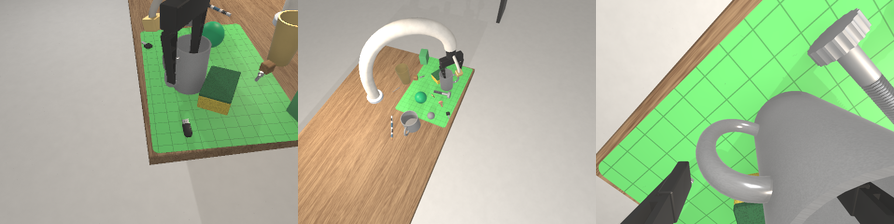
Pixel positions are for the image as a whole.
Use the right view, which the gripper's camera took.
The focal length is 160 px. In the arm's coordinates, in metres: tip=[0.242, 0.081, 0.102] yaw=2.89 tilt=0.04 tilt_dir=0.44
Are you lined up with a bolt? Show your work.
Bolt: pixel (855, 58)
Where the gripper would land: (753, 129)
Gap right in the picture ≈ 0.068 m
Gap up in the picture ≈ 0.063 m
Picture right, in the arm's axes = (cos(yaw), sin(yaw)) = (cos(2.89), sin(2.89)) = (-0.969, 0.249)
Picture up, in the arm's axes = (-sin(yaw), cos(yaw)) = (-0.249, -0.969)
Move = gap right × picture right + gap up × picture up = 0.068 × (-0.969, 0.249) + 0.063 × (-0.249, -0.969) = (-0.082, -0.044) m
Goal = tip + move = (0.242, 0.081) + (-0.082, -0.044) = (0.160, 0.037) m
Length of the move = √((-0.082)² + (-0.044)²) = 0.093 m
Lined up (within 0.02 m)? 0.093 ≥ 0.02, so no
